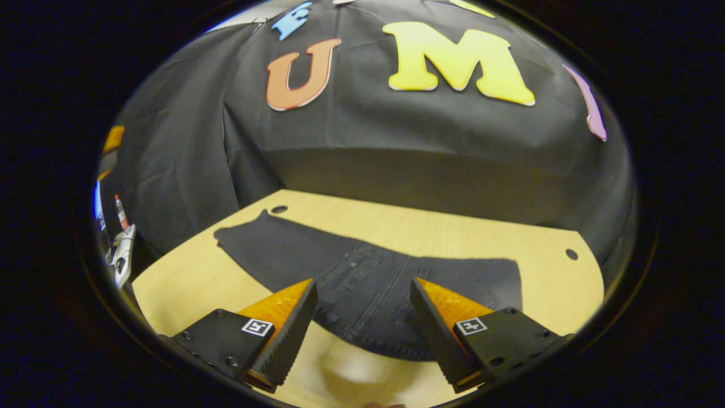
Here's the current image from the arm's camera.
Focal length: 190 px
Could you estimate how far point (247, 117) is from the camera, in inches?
Its depth is about 20.5in.
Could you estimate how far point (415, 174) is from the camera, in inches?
Its depth is about 18.1in.
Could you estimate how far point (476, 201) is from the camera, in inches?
Its depth is about 17.0in.
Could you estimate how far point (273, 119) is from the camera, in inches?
Its depth is about 20.4in.
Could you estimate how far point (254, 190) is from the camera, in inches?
Its depth is about 28.2in.
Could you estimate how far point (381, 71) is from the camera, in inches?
Its depth is about 13.2in.
